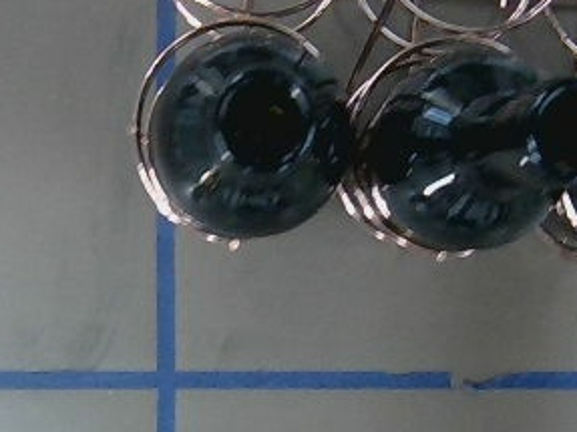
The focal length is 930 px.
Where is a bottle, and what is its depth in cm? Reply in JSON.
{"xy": [467, 153], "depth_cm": 29.9}
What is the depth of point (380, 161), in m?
0.34
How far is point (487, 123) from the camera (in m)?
0.28
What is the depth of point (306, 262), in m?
0.49
